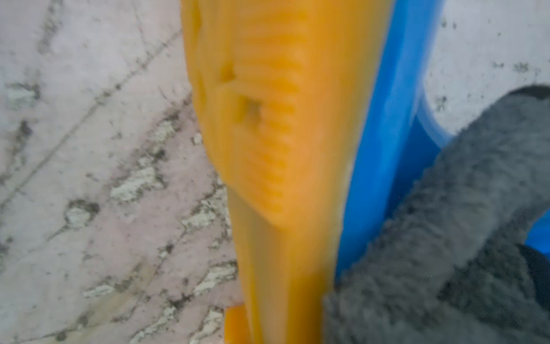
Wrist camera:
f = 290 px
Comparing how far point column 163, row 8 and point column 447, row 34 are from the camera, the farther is point column 447, row 34.
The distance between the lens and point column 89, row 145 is 0.098 m.
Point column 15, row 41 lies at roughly 0.091 m from the camera.
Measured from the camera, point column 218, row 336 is 0.116 m away.
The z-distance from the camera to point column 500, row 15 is 0.144 m.
